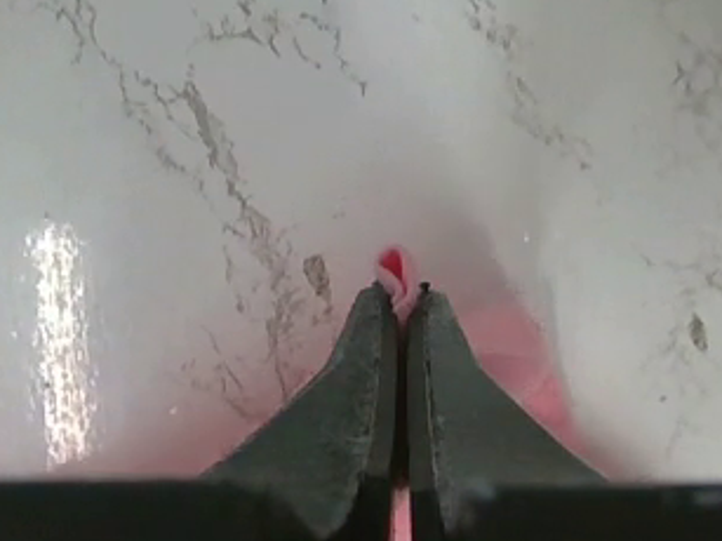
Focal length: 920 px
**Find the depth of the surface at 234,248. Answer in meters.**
Around 0.298 m

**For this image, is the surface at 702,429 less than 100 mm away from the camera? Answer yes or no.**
No

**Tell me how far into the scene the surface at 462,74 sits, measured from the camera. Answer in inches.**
Around 11.4 in

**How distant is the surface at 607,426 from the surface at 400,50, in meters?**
Around 0.143 m

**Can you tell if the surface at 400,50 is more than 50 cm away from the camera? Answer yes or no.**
No

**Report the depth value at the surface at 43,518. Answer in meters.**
Around 0.035 m

